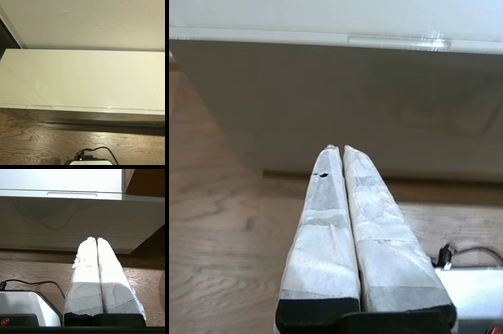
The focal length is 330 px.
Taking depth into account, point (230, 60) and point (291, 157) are 38.2 centimeters apart.
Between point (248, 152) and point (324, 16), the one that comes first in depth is point (324, 16).
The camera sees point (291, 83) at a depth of 46.8 centimeters.
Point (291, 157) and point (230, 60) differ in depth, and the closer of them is point (230, 60).
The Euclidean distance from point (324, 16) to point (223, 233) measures 68.4 centimeters.
